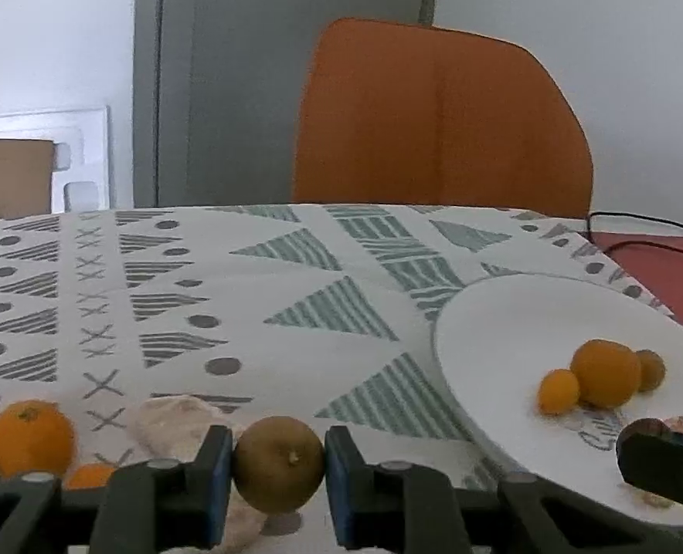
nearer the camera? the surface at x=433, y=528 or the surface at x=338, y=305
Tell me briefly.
The surface at x=433, y=528 is closer.
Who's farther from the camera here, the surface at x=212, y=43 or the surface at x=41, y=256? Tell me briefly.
The farther one is the surface at x=212, y=43.
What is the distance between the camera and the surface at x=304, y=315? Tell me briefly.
Maybe 355 mm.
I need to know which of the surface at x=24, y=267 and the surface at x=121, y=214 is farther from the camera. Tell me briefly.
The surface at x=121, y=214 is farther.
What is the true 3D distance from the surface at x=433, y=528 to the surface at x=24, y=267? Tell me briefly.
Somewhere around 371 mm.
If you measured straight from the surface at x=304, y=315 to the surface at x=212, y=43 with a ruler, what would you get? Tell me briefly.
My estimate is 1392 mm.
